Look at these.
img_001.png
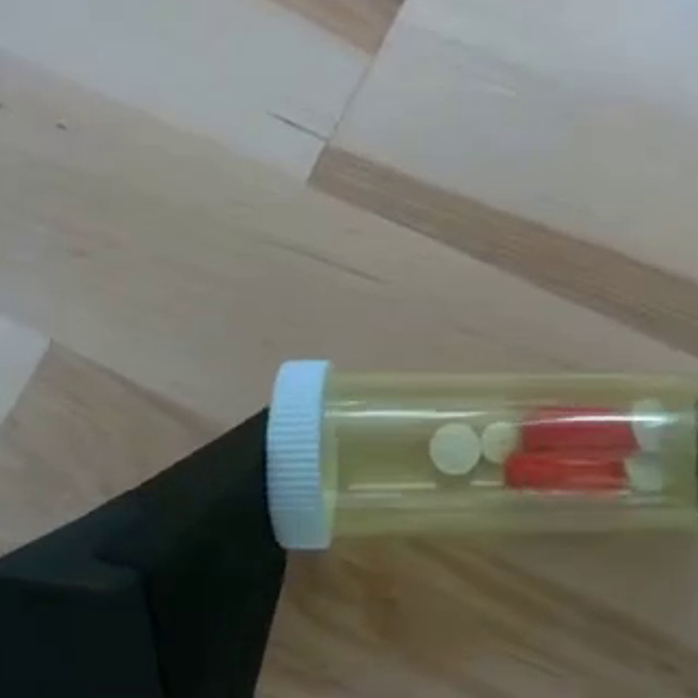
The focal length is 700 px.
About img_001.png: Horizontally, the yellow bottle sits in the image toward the right.
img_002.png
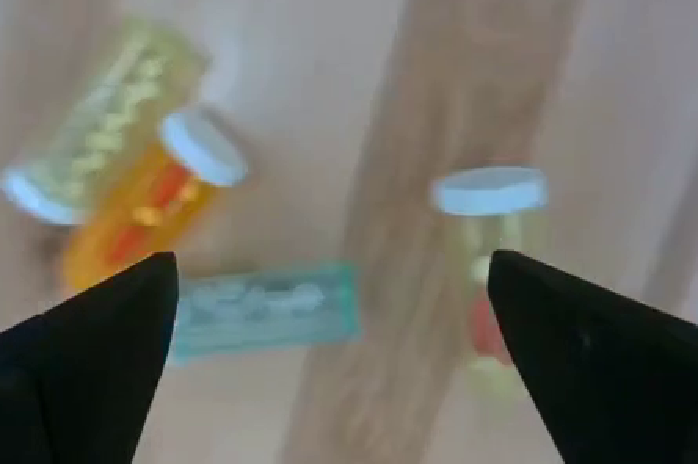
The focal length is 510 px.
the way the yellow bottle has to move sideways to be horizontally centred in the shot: right.
